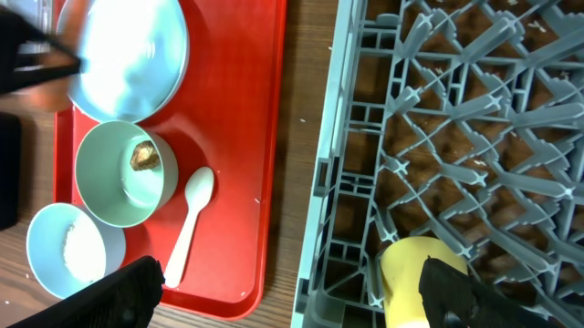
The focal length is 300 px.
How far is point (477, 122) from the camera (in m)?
0.274
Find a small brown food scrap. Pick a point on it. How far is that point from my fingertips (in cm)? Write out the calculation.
Where the fingertips would meet: pixel (288, 271), depth ≈ 9.5 cm
Small brown food scrap: pixel (144, 160), depth ≈ 33.0 cm
Ahead = object depth - fingertip depth = 33.0 - 9.5 = 23.5 cm
Right of the fingertips ≈ -16.2 cm
Down from the fingertips ≈ -3.7 cm
Straight-line distance = sqrt(ahead^2 + right^2 + down^2) = sqrt(23.5^2 + (-16.2)^2 + (-3.7)^2) = 28.8 cm
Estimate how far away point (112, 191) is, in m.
0.362
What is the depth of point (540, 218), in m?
0.248
